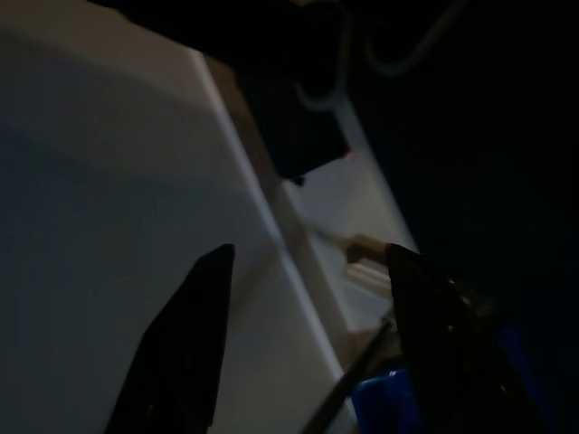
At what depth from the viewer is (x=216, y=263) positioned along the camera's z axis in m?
0.10

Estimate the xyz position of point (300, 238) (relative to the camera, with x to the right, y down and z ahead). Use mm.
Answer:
(16, 47, 799)

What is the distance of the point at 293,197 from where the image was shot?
0.80m

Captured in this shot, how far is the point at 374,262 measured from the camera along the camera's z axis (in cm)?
75.1

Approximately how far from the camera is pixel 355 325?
2.571ft

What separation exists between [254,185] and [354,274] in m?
0.29

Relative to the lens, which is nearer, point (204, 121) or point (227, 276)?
point (227, 276)

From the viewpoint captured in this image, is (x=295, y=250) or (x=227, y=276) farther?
(x=295, y=250)

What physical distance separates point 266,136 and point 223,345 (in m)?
0.73

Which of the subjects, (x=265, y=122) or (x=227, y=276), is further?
(x=265, y=122)

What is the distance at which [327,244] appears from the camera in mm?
783

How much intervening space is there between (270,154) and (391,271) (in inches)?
27.99

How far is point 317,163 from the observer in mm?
774

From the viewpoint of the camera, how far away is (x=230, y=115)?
2.700ft

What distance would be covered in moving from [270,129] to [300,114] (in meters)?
0.07

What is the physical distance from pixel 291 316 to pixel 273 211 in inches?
9.28

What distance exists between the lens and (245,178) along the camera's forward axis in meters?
0.84

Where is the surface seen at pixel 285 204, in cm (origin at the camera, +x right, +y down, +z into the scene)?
(-1.8, -2.6, 79.9)

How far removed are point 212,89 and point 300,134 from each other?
24.6 cm

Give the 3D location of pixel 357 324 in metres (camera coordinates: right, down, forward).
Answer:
(0.138, 0.232, 0.782)

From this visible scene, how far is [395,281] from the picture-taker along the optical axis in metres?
0.10
